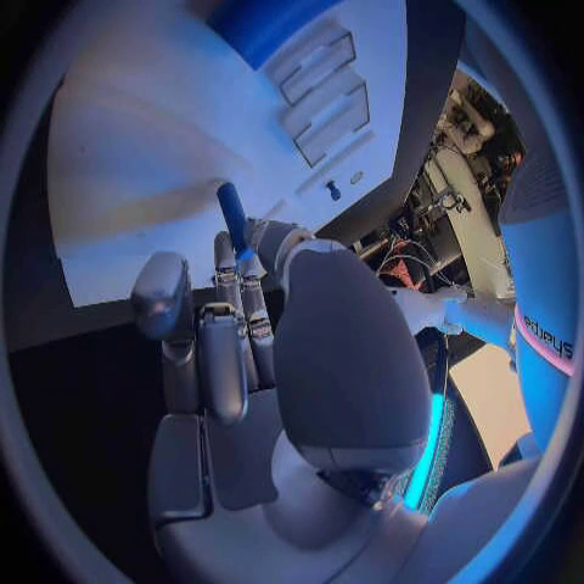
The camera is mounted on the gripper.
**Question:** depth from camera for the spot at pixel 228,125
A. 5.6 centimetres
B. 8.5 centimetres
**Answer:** B

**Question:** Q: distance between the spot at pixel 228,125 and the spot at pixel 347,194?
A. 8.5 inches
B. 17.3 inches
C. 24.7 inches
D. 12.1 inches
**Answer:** A

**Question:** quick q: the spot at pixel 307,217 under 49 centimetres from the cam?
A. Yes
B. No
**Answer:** A

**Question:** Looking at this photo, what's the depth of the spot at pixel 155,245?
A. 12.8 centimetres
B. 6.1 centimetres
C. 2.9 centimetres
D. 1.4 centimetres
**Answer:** A

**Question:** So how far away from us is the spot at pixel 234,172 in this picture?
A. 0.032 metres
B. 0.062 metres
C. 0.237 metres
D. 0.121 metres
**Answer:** D

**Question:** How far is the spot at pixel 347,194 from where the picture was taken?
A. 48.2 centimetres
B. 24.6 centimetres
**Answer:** B

